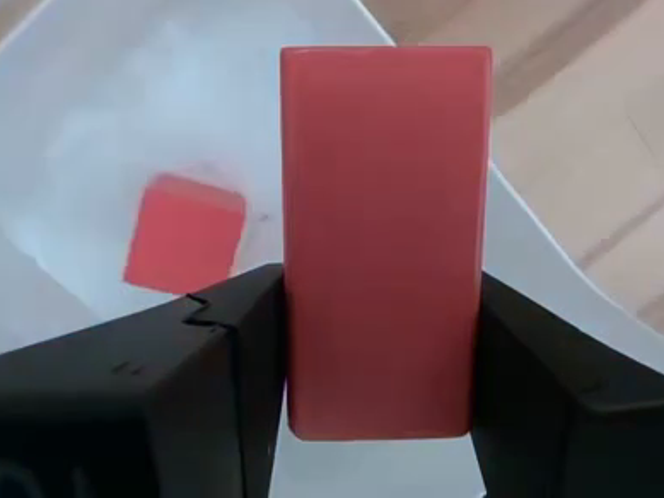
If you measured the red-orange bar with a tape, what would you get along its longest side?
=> 61 mm
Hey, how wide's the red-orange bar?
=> 30 mm
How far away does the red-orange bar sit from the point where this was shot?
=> 82 mm
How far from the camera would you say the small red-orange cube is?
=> 163 mm
